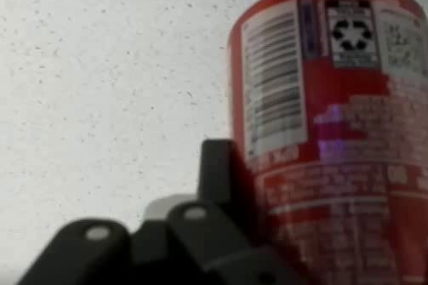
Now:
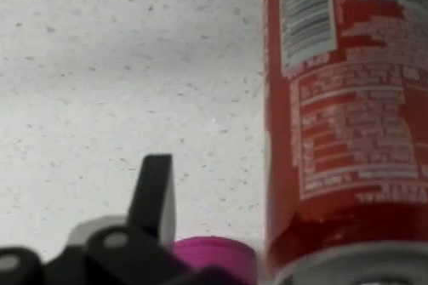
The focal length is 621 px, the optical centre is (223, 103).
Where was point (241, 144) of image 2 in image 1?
hidden
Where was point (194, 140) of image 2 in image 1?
hidden
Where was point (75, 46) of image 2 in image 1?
out of view
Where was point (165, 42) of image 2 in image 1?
out of view
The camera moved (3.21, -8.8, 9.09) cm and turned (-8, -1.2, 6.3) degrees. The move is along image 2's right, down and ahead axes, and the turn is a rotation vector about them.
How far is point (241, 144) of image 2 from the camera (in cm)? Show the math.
In image 1: hidden, so can't triangulate
Depth by eye ≈ 29.3 cm
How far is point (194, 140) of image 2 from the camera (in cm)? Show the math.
In image 1: hidden, so can't triangulate
Depth by eye ≈ 29.1 cm
